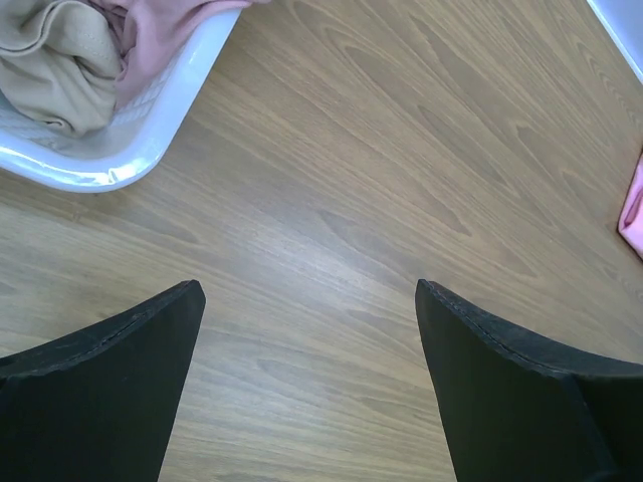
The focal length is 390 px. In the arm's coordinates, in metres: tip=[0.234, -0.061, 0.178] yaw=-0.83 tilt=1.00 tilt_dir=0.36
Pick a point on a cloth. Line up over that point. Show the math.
Cloth: pixel (58, 54)
Going straight down, the gripper lands at: (205, 271)
Gap right in the picture ≈ -0.090 m
Gap up in the picture ≈ 0.128 m
Picture right, in the arm's axes = (cos(yaw), sin(yaw)) = (cos(-0.83), sin(-0.83)) = (0.675, -0.738)
Picture up, in the arm's axes = (-sin(yaw), cos(yaw)) = (0.738, 0.675)
Move = gap right × picture right + gap up × picture up = -0.090 × (0.675, -0.738) + 0.128 × (0.738, 0.675) = (0.034, 0.153) m
Goal = tip + move = (0.234, -0.061) + (0.034, 0.153) = (0.268, 0.092) m
Distance to move = √(0.034² + 0.153²) = 0.157 m
Lined up before moving (within 0.02 m)? 0.157 ≥ 0.02, so no
